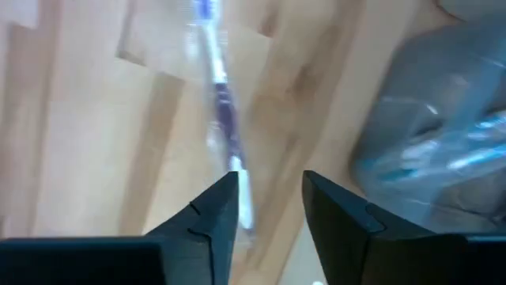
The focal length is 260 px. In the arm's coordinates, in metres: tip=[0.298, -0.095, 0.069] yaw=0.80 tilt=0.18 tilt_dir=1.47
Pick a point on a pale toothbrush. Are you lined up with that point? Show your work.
Pale toothbrush: pixel (221, 103)
Where the gripper would land: (250, 139)
Error right in the picture ~ -0.019 m
Error up in the picture ~ 0.026 m
Picture right, in the arm's axes = (cos(yaw), sin(yaw)) = (cos(0.80), sin(0.80)) = (0.697, 0.717)
Picture up, in the arm's axes = (-sin(yaw), cos(yaw)) = (-0.717, 0.697)
Move = error right * picture right + error up * picture up = -0.019 * (0.697, 0.717) + 0.026 * (-0.717, 0.697) = (-0.032, 0.004) m
New position = tip + move = (0.298, -0.095) + (-0.032, 0.004) = (0.266, -0.091) m
Length of the move = sqrt((-0.032)**2 + 0.004**2) = 0.032 m
Lined up (within 0.02 m)? 0.032 >= 0.02, so no
